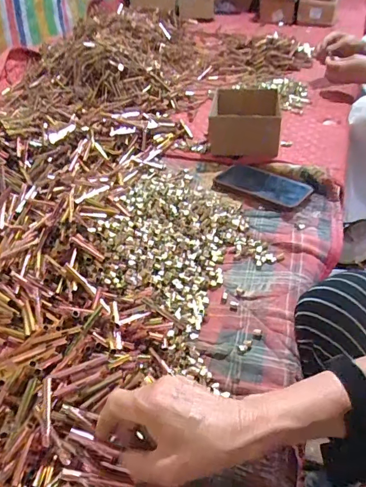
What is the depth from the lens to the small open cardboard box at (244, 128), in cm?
74.6
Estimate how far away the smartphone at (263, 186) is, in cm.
65.7
